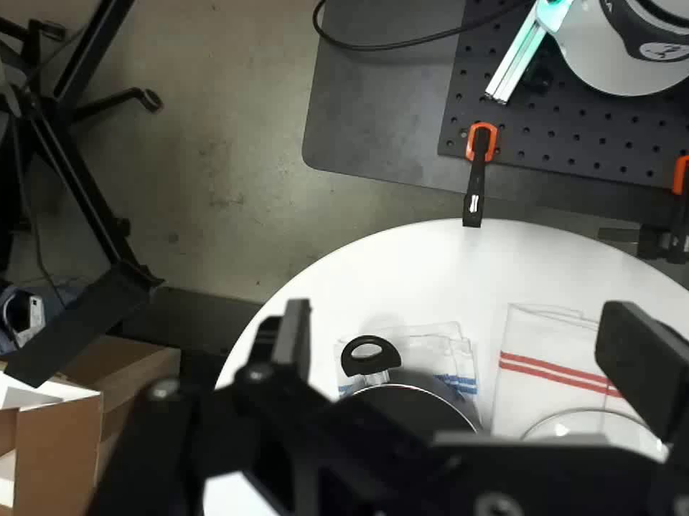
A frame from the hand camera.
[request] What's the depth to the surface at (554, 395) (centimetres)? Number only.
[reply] 77.2
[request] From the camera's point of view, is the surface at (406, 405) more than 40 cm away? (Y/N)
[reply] Y.
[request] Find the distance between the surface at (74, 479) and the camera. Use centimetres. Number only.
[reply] 97.1
